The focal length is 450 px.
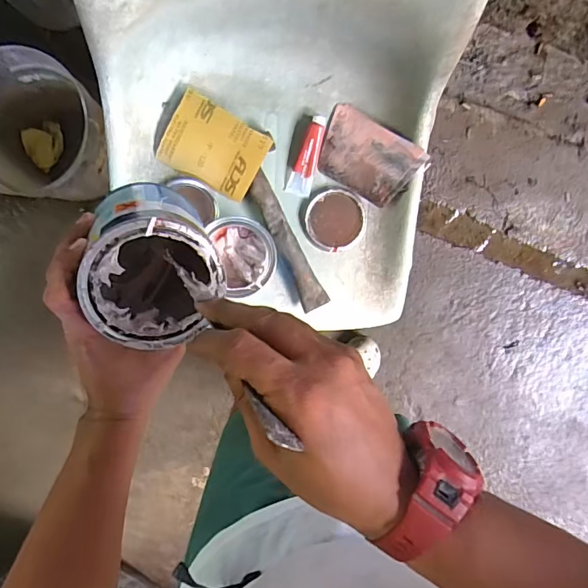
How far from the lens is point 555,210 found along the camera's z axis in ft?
4.198

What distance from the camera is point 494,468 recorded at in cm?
132.4

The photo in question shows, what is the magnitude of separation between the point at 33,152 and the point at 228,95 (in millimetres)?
831

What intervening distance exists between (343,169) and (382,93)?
0.390 ft

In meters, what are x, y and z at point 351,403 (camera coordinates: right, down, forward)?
(0.031, 0.060, 0.247)

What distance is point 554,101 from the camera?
4.175 feet

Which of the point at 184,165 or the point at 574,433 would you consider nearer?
the point at 184,165

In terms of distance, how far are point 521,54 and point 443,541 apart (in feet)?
4.698

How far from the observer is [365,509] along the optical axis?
0.835 feet

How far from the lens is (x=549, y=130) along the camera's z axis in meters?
1.267

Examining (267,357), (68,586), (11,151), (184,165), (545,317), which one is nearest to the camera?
(267,357)

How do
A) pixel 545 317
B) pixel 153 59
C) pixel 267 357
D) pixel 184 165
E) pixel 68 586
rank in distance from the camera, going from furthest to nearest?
pixel 545 317 → pixel 184 165 → pixel 153 59 → pixel 68 586 → pixel 267 357

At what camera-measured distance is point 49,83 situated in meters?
1.171

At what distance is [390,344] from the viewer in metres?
1.328

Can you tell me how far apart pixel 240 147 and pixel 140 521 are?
3.930ft

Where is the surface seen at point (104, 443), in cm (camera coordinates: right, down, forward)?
(-15.5, 12.3, 37.2)

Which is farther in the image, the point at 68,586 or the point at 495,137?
the point at 495,137

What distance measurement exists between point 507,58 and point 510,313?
0.723 meters

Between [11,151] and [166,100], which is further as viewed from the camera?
[11,151]

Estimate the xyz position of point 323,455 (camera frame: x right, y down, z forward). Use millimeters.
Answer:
(15, 84, 236)

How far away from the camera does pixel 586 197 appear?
1271 mm

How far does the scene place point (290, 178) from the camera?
70.3 cm

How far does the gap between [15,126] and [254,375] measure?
4.080 ft
